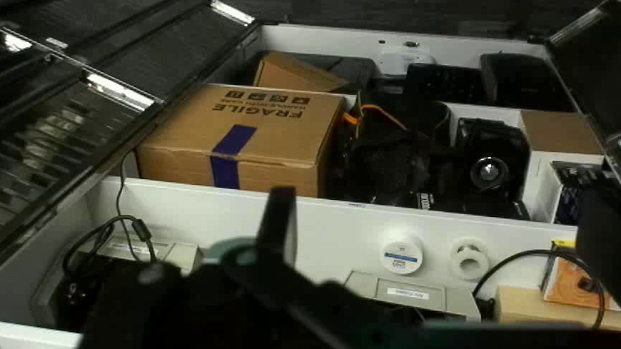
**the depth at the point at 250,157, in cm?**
98.6cm

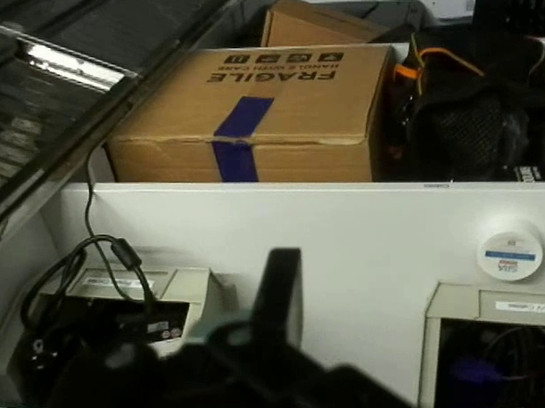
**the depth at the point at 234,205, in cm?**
75.0cm

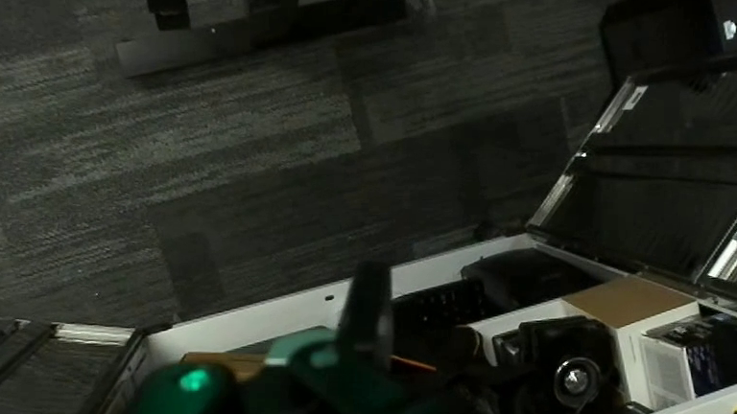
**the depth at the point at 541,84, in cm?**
168.0cm

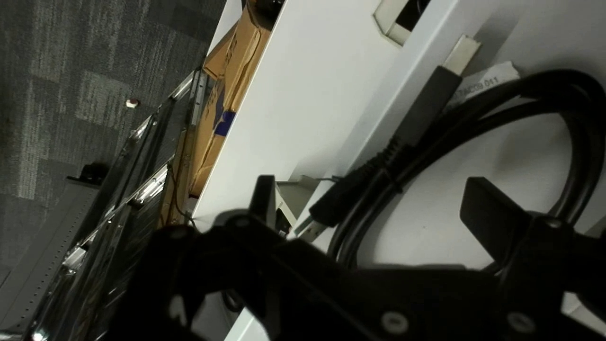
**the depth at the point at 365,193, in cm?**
16.1cm

